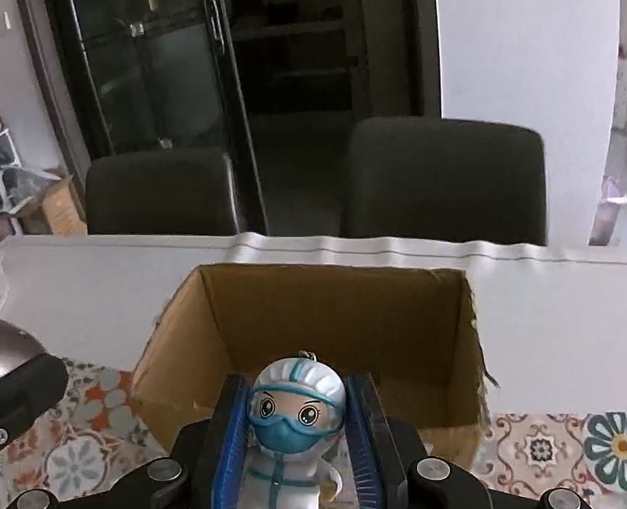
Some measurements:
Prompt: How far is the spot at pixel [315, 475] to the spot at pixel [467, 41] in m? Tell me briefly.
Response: Somewhere around 1.37 meters.

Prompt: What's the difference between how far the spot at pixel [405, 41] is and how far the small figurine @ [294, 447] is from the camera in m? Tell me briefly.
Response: Around 1.28 meters, I think.

